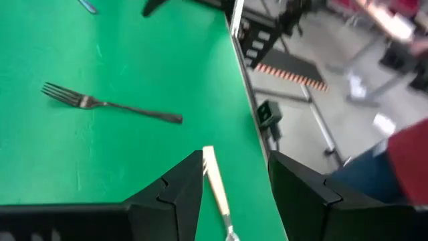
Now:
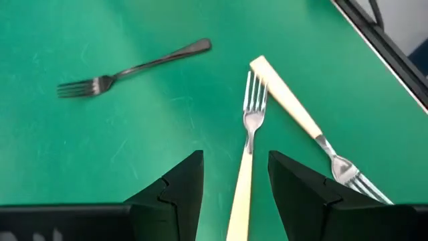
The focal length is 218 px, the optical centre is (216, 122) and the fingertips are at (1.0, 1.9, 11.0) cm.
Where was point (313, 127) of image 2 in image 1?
[225, 208]
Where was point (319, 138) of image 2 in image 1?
[226, 217]
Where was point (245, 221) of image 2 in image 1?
out of view
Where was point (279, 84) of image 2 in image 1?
[216, 172]
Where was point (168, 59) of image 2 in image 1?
[150, 114]
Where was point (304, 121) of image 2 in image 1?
[221, 202]
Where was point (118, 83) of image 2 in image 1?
[101, 109]
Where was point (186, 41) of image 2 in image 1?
[167, 108]
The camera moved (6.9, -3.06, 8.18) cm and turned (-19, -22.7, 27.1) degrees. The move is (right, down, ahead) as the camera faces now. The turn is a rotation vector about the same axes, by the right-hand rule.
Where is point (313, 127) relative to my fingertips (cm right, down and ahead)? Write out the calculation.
Same point in image 1: (225, 208)
Lens distortion: small
With the camera's turn undone = (225, 208) rotated by (19, 22.7, -27.1) degrees = (337, 104)
Shift in x = 337 - 313 = 24 px
Pixels from centre = 337 - 216 = 121 px
Depth = (focal length * move right - pixels from centre * move ahead) / shift = (218 * 6.9 - 121 * 8.18) / 24 = (1504.2 - 989.78) / 24 = 514.42 / 24 = 21.4 cm
Right of the camera = (x - centre x) * depth / focal length = (313 - 216) * 21.4 / 218 = 9.5 cm
Down from the camera = (y - centre y) * depth / focal length = (127 - 122) * 21.4 / 218 = 0.5 cm
From the fingertips = (right, down, depth) - fingertips = (9.5, 0.5, 21.4) - (1.0, 1.9, 11.0) = (8.5, -1.4, 10.4) cm
If I closed now, would that point be between the fingertips? no
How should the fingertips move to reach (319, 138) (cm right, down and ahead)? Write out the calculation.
Same point in image 1: (226, 217)
Lens distortion: small
With the camera's turn undone = (226, 217) rotated by (19, 22.7, -27.1) degrees = (341, 111)
Shift in y = 111 - 138 = -27 px
Pixels from centre = 111 - 122 = -11 px
Depth = (focal length * move down - pixels from centre * move ahead) / shift = (218 * (-3.06) - (-11) * 8.18) / (-27) = (-667.08 - (-89.98)) / (-27) = -577.1 / (-27) = 21.4 cm
Right of the camera = (x - centre x) * depth / focal length = (319 - 216) * 21.4 / 218 = 10.1 cm
Down from the camera = (y - centre y) * depth / focal length = (138 - 122) * 21.4 / 218 = 1.6 cm
From the fingertips = (right, down, depth) - fingertips = (10.1, 1.6, 21.4) - (1.0, 1.9, 11.0) = (9.1, -0.3, 10.4) cm
If I closed now, would that point be between the fingertips? no
